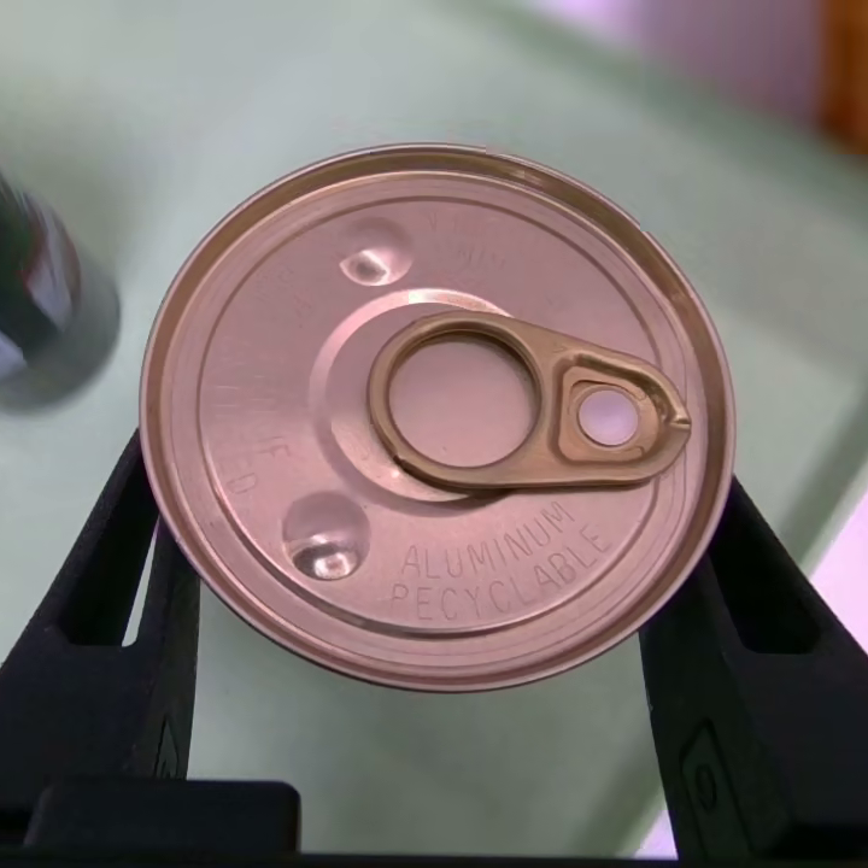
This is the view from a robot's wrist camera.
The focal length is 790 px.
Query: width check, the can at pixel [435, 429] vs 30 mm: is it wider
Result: Yes.
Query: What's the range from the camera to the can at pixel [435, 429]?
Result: 90 mm.
